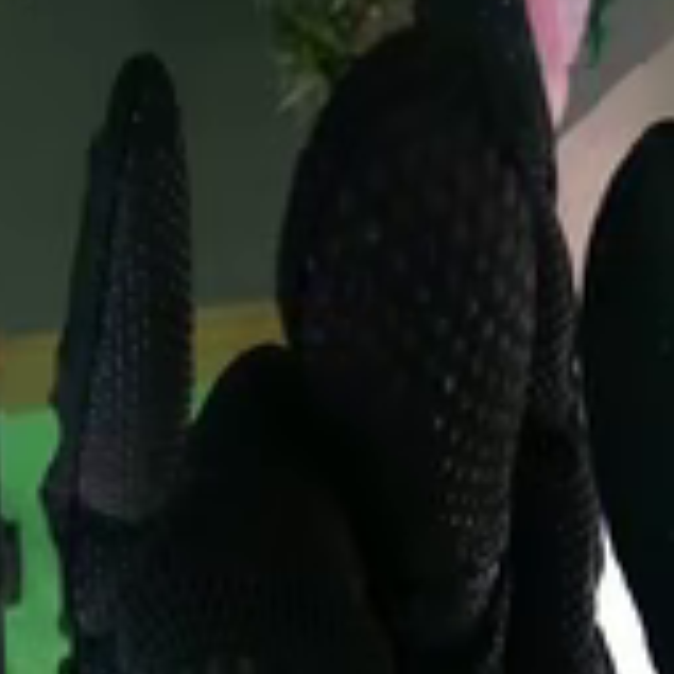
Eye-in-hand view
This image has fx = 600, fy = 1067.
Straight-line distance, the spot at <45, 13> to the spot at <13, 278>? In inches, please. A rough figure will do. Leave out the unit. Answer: 5
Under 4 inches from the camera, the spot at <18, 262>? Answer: no
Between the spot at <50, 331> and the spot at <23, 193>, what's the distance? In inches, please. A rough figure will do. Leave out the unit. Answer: 4
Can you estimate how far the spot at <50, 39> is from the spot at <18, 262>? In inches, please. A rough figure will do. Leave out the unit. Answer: 4
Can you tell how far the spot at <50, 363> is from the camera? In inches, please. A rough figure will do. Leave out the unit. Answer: 13
